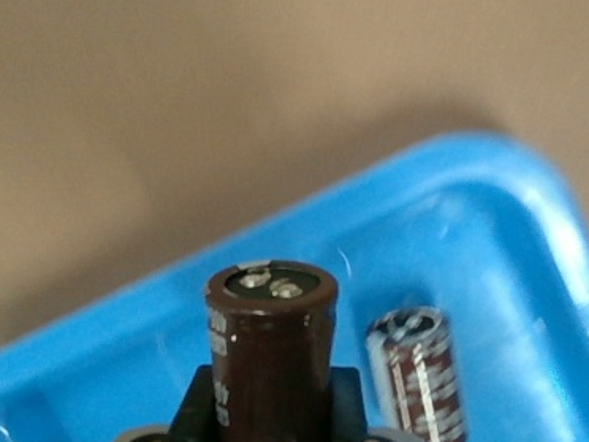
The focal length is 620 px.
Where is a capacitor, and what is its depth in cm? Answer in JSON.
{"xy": [418, 377], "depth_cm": 20.7}
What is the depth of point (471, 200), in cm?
21.8
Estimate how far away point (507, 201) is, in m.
0.197
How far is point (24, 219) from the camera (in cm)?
23.8
